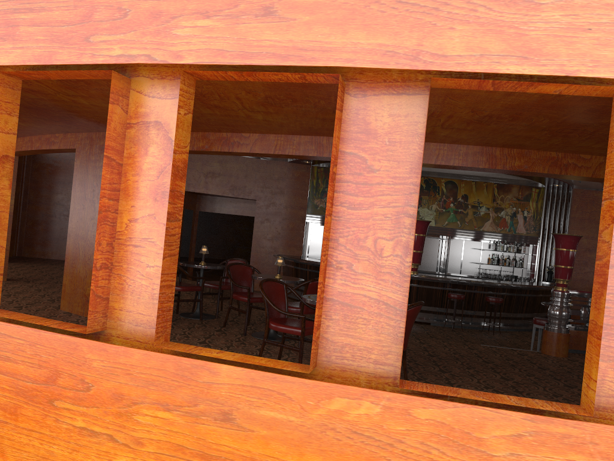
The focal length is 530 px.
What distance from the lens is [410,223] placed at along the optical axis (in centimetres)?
261

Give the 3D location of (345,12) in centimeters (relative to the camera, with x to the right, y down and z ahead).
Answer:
(18, -104, 247)

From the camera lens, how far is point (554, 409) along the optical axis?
2.37 m

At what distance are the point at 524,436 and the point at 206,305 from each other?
650cm

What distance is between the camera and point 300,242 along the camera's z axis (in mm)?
14554

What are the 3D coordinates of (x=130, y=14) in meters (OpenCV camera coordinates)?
(-0.92, -1.17, 2.78)

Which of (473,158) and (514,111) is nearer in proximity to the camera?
(514,111)

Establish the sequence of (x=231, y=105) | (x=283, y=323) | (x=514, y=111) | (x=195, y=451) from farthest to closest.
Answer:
(x=283, y=323) > (x=231, y=105) > (x=514, y=111) > (x=195, y=451)

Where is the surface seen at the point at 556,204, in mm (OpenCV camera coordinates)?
(6536, -878, 13950)

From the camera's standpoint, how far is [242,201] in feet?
49.0

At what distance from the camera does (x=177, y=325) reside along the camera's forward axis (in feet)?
21.3

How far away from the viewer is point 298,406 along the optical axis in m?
2.49

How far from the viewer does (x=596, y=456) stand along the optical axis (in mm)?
2262

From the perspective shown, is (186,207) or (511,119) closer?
(511,119)

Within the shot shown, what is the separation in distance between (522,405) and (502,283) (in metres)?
9.73

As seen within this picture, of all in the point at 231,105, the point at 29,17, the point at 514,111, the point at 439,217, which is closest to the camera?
the point at 29,17

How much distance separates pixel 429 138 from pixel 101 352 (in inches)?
132

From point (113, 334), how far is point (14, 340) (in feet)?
1.80

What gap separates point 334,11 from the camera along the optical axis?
2484 millimetres

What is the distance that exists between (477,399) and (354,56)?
166 cm

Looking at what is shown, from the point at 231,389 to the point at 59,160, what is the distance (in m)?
12.4

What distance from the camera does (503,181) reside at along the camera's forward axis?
14.2m

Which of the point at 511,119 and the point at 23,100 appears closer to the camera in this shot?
the point at 511,119
